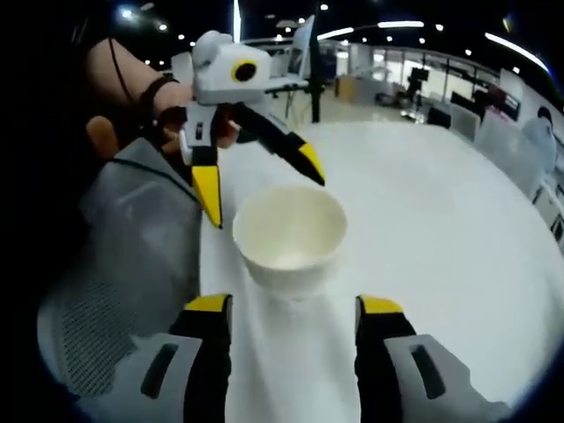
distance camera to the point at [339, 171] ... 36 cm
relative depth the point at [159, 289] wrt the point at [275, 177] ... -18 cm
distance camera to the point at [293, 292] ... 11 cm
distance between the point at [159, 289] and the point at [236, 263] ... 11 cm
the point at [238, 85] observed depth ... 15 cm
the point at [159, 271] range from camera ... 18 cm
